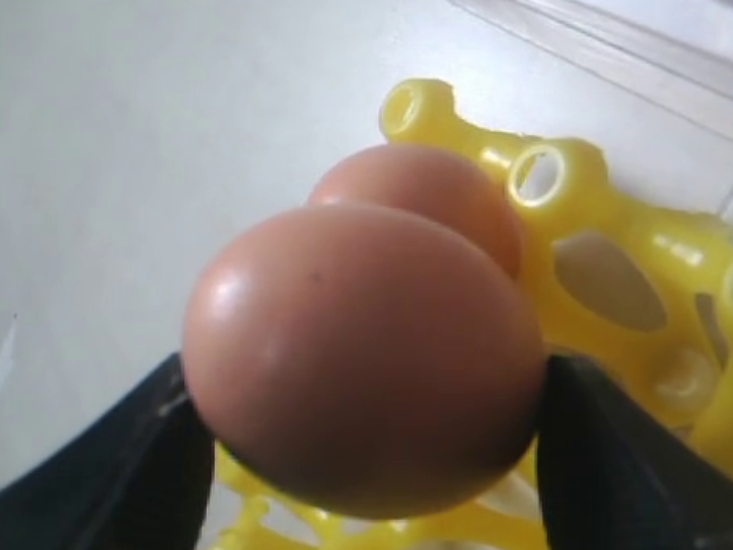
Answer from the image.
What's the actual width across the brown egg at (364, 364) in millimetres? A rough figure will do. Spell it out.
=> Forty-five millimetres
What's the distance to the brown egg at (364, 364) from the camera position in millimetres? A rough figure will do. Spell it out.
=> Eighty-six millimetres
